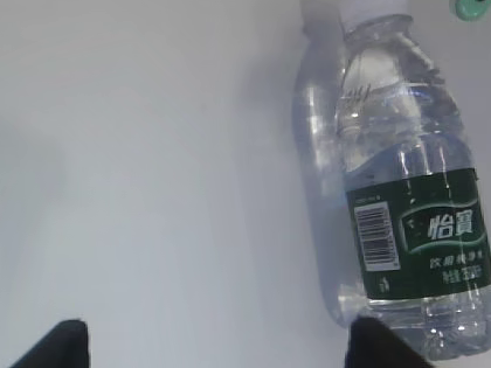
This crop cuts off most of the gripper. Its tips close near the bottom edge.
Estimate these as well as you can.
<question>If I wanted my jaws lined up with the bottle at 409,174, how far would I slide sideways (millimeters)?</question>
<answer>right by 88 mm</answer>
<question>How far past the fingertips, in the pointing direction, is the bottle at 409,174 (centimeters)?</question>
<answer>15 cm</answer>
